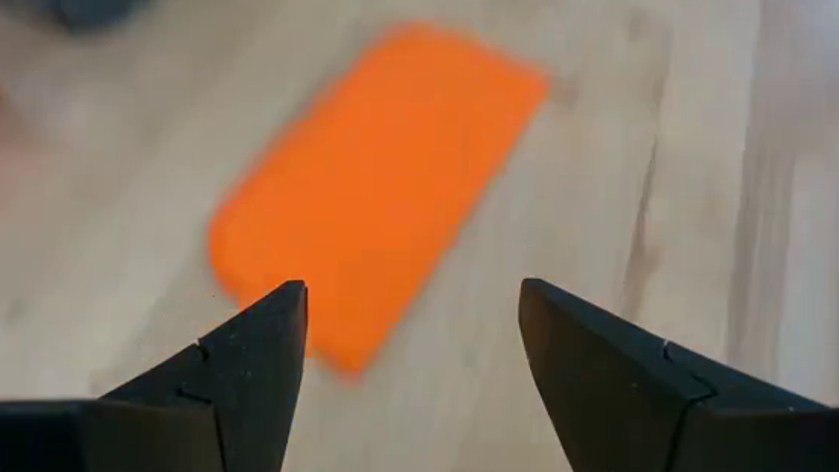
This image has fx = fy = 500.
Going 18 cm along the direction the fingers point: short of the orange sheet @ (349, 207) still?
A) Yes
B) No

B)

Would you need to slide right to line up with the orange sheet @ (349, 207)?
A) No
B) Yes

A)

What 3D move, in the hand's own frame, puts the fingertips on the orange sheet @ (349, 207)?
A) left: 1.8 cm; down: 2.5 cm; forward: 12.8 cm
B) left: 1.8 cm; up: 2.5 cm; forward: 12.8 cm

A)

